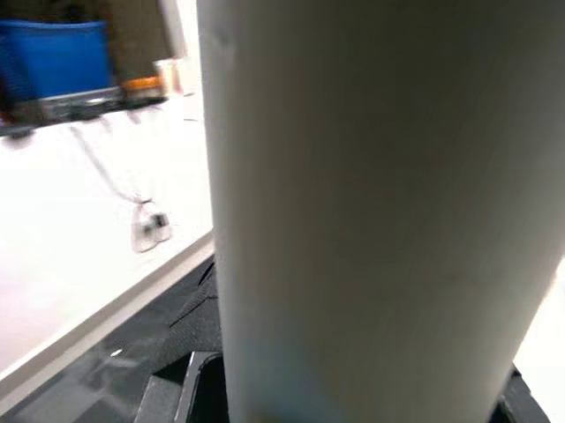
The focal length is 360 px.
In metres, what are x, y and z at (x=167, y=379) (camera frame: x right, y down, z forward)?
(-0.021, 0.031, 0.063)

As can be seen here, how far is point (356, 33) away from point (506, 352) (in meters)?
0.055

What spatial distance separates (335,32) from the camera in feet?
0.127

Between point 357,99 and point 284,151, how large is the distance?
0.011 meters

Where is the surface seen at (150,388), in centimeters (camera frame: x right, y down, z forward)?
(-2.4, 3.2, 6.2)

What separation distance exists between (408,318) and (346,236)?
0.016 metres

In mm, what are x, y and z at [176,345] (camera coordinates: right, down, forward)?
(-21, 27, 68)

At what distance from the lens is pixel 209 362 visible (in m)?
0.066

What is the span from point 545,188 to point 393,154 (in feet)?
0.069

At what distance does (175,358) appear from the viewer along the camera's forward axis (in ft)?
0.218

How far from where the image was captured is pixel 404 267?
0.154ft

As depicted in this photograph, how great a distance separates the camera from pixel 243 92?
45 millimetres

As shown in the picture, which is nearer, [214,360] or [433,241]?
[433,241]

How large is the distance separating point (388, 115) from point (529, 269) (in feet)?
0.105

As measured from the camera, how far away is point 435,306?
0.050m

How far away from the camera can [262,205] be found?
4.8 cm

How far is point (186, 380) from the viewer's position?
0.063 m

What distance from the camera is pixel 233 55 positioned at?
44 millimetres

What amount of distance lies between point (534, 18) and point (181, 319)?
74 mm
